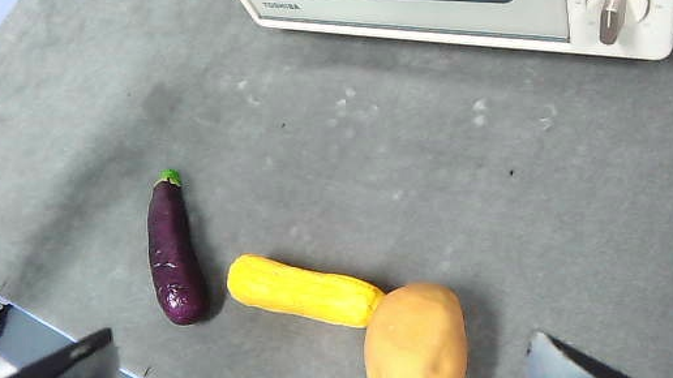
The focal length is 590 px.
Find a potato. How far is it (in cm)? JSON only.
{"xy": [414, 346], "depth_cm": 34.6}
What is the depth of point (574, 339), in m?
0.373
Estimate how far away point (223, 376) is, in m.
0.462
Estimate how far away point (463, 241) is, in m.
0.430
